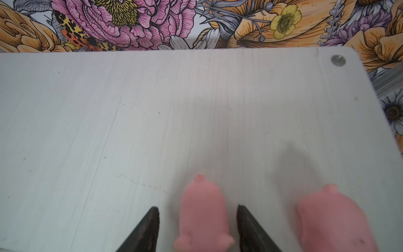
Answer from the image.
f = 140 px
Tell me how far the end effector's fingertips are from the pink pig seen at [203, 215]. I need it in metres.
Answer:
about 0.017 metres
